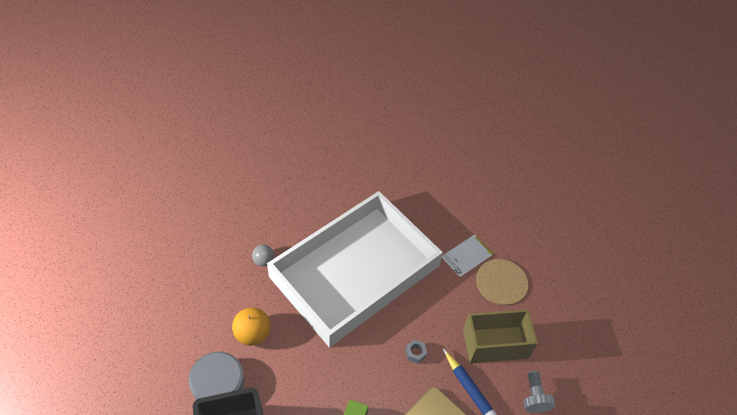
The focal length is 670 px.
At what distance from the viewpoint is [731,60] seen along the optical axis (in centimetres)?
162.5

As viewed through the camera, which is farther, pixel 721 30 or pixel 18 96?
pixel 721 30

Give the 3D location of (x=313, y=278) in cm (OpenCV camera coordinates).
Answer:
(-9.8, 12.8, 121.3)

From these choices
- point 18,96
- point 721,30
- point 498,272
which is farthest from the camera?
point 721,30

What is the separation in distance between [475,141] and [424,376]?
0.54 meters

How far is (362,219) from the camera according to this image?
4.249 ft

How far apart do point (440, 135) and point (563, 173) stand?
267mm

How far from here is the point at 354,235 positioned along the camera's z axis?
1.27 metres

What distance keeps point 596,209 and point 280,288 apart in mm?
643

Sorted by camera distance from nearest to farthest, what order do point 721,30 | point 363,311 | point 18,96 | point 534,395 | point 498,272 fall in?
point 534,395
point 363,311
point 498,272
point 18,96
point 721,30

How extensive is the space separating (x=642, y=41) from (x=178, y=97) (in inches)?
43.90

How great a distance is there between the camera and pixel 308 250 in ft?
4.05

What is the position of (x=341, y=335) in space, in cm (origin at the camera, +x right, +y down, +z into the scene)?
(-4.5, 21.6, 114.0)

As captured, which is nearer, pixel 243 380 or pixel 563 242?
pixel 243 380

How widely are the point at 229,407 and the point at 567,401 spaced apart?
54.4 centimetres

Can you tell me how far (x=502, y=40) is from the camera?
1629 mm

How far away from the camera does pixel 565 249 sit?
1.28 meters

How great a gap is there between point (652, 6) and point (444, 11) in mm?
545

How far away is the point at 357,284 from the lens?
121.0 centimetres

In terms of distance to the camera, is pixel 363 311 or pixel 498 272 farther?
pixel 498 272

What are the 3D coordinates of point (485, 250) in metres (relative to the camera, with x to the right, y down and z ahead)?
(0.221, 0.081, 1.268)

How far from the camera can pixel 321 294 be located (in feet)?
3.92

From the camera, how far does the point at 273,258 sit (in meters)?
1.22
